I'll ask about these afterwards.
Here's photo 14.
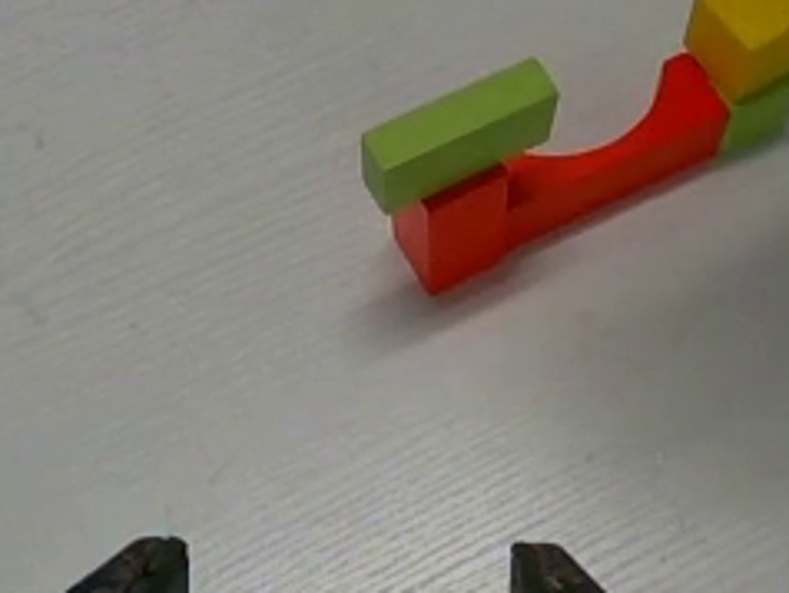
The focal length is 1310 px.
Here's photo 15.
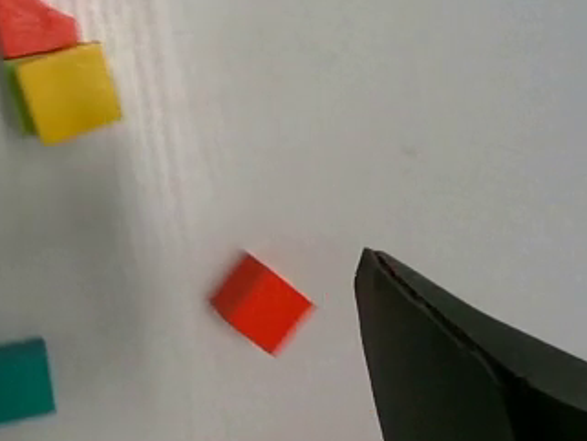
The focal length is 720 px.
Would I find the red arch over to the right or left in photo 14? right
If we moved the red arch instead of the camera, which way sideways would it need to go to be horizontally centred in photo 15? right
